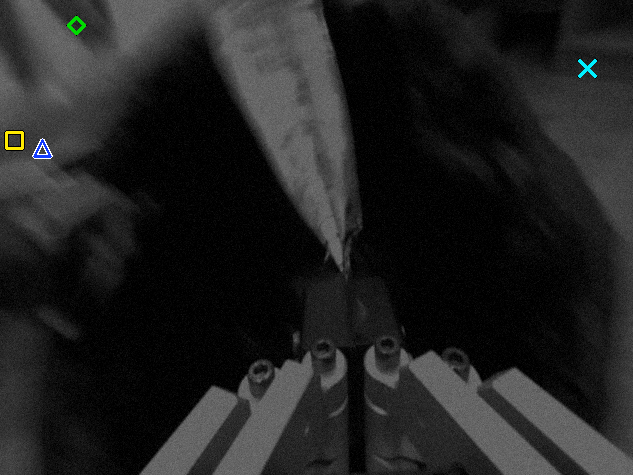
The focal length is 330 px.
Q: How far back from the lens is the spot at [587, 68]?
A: about 86.1 centimeters
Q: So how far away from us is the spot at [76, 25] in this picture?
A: about 35.4 centimeters
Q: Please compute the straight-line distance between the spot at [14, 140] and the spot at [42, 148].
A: about 2.4 centimeters
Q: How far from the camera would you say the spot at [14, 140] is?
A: about 36.3 centimeters
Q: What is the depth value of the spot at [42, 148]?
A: about 38.2 centimeters
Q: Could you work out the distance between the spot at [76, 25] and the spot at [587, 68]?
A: about 112.5 centimeters
